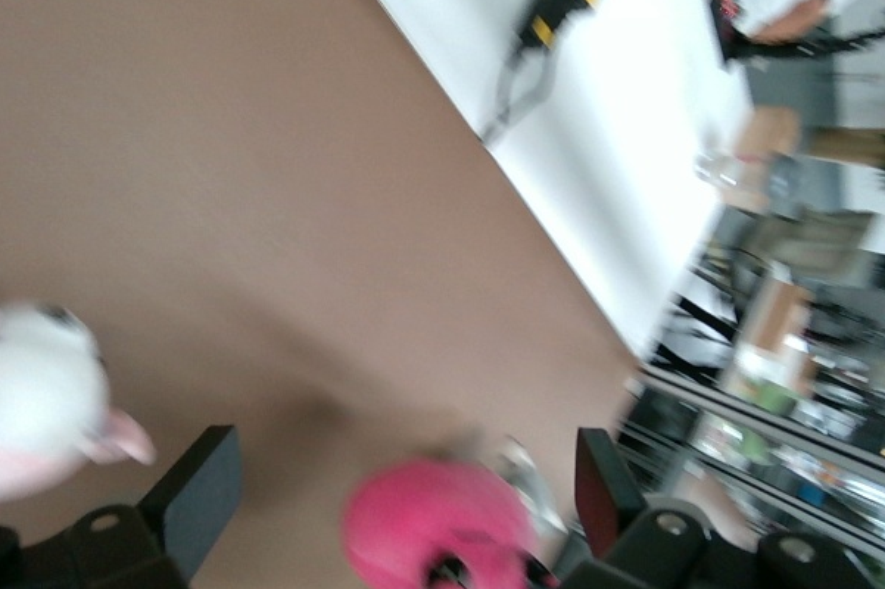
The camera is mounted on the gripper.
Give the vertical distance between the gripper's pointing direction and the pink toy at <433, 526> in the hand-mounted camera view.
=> 223 millimetres down
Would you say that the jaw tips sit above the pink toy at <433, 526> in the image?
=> yes
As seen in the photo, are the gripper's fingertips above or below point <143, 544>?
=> above
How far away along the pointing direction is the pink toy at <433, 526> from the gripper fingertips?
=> 333 millimetres
